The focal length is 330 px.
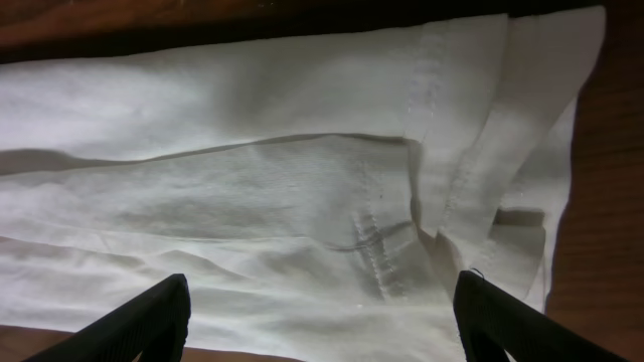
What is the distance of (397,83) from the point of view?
3.28 inches

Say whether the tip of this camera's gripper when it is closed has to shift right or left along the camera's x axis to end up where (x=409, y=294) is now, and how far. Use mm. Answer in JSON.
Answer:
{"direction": "right", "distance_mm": 31}

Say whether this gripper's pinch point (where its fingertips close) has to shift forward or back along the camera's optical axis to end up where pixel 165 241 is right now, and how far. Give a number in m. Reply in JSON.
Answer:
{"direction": "forward", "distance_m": 0.035}

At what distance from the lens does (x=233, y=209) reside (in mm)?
119

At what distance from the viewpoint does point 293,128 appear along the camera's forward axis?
3.88 inches

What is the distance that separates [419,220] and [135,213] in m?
0.110

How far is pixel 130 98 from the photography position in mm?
107

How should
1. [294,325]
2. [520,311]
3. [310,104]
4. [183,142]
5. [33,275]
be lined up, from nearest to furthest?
[520,311] < [310,104] < [183,142] < [294,325] < [33,275]

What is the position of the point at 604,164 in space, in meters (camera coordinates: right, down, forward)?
(0.090, -0.005, 0.102)

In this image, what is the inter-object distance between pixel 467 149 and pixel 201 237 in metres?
0.097

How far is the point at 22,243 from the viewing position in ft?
0.570

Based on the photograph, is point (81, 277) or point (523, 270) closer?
point (523, 270)

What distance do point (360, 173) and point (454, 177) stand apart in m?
0.029

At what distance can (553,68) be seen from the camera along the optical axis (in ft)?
0.262

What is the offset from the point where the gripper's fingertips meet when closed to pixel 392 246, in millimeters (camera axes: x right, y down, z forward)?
(24, -13, 12)

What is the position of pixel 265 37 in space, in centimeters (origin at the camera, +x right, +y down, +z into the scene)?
(-1.7, -4.5, 10.4)

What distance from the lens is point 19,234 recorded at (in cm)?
16.2

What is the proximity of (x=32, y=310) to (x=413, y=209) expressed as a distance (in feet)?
0.973

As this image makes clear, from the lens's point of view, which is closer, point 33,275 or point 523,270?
point 523,270

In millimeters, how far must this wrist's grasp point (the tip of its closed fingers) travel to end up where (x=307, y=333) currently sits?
101

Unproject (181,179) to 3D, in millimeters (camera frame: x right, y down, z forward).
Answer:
(-51, 0, 121)

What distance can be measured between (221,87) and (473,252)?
0.098 metres

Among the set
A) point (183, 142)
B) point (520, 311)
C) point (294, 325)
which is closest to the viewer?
point (520, 311)

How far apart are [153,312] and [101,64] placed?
0.081 meters

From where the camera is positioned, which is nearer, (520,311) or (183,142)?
(520,311)

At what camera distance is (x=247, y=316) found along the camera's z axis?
0.187 meters

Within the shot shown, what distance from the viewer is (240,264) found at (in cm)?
12.8
